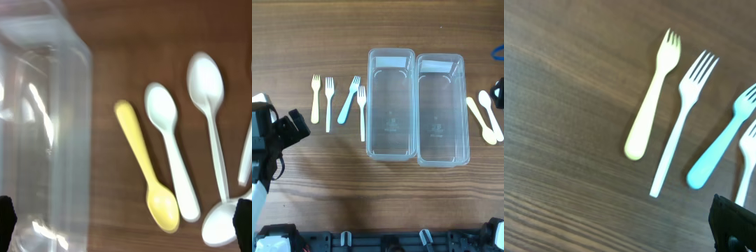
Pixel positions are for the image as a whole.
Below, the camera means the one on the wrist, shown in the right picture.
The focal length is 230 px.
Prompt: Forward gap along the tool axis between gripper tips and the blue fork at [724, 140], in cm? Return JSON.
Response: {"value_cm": 15.7}

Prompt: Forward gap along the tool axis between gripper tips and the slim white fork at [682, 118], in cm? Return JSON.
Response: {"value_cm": 16.3}

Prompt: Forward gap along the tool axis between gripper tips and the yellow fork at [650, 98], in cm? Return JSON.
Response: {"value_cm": 16.5}

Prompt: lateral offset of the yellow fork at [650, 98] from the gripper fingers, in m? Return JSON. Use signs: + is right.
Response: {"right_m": 0.053}

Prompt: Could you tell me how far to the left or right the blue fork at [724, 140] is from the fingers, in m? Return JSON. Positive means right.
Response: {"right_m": 0.142}

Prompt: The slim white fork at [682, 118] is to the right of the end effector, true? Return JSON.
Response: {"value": true}

